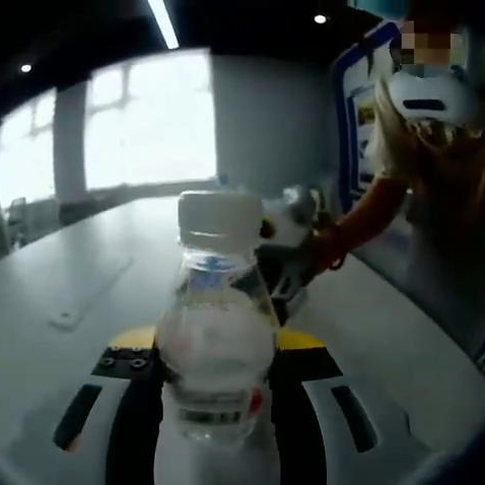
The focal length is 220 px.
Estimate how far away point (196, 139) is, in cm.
230.0
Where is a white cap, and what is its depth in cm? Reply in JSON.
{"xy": [219, 222], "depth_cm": 7.1}
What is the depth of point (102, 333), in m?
0.25
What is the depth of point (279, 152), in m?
2.29
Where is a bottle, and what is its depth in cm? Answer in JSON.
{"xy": [217, 330], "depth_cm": 7.4}
